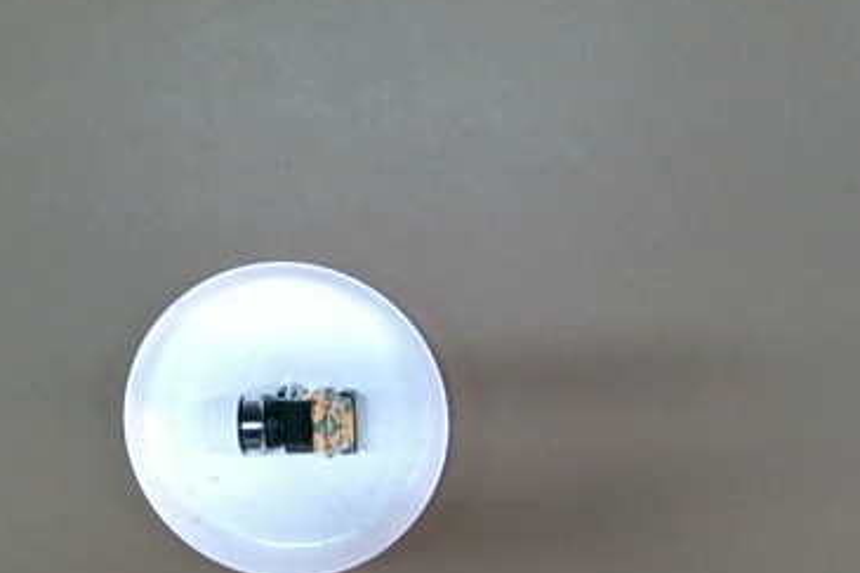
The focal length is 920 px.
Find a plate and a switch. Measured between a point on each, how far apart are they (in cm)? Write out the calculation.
Plate: pixel (196, 491), depth ~ 54.2 cm
Switch: pixel (298, 423), depth ~ 50.6 cm
Gap in the image plane ~ 7.6 cm
Depth gap = 54.2 - 50.6 = 3.6 cm
Distance = sqrt(gap in the image plane**2 + depth gap**2) = sqrt(7.6**2 + 3.6**2) = 8.4 cm
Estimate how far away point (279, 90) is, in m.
0.50
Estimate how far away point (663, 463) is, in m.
0.54
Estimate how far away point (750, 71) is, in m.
0.49
